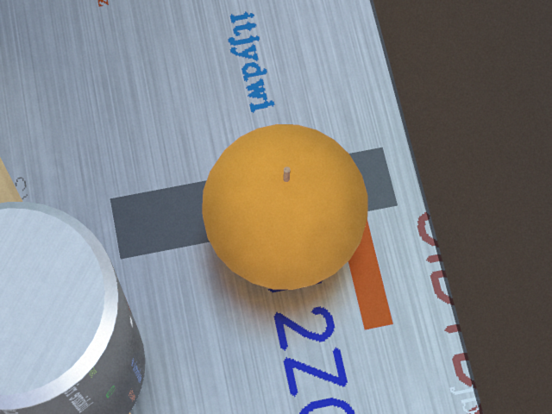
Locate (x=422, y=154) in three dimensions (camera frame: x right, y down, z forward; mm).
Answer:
(148, -53, 1209)

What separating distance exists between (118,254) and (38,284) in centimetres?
12.0

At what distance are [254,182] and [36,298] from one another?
0.107m

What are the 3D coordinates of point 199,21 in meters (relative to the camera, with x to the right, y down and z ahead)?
(-0.036, -0.088, 0.567)

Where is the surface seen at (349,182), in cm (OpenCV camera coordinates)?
(3.0, -1.0, 48.1)

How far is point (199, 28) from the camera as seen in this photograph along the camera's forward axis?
1.857 ft

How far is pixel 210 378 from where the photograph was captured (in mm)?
509

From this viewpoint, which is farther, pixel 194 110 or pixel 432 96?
pixel 432 96

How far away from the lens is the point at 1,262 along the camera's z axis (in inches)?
16.15

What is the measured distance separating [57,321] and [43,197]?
0.143m

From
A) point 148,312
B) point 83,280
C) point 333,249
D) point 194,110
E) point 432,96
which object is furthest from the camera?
point 432,96

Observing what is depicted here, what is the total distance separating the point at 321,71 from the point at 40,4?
138 mm

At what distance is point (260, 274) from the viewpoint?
483 millimetres

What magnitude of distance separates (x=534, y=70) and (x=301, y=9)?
28.3 centimetres

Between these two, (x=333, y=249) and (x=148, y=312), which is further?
(x=148, y=312)

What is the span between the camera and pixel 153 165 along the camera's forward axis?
1.778 ft

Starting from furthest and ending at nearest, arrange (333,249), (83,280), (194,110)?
1. (194,110)
2. (333,249)
3. (83,280)

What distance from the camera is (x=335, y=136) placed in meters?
0.548

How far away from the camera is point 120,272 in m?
0.524

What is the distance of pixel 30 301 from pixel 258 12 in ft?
0.720

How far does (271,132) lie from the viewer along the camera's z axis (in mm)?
487

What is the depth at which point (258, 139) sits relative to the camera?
0.484 metres
